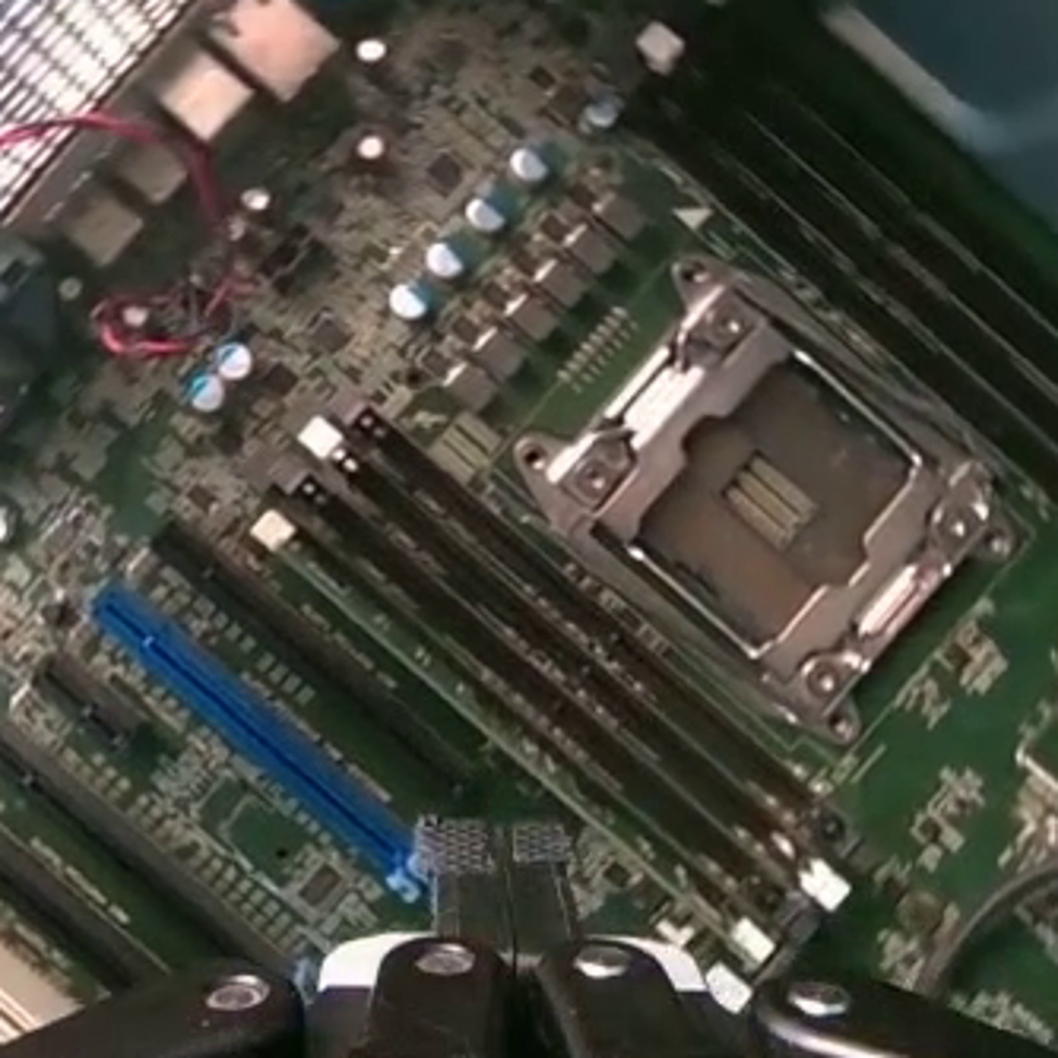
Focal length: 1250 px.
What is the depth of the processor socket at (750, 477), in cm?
29.0
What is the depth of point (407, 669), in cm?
28.9
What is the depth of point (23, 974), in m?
0.283
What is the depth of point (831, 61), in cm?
29.4
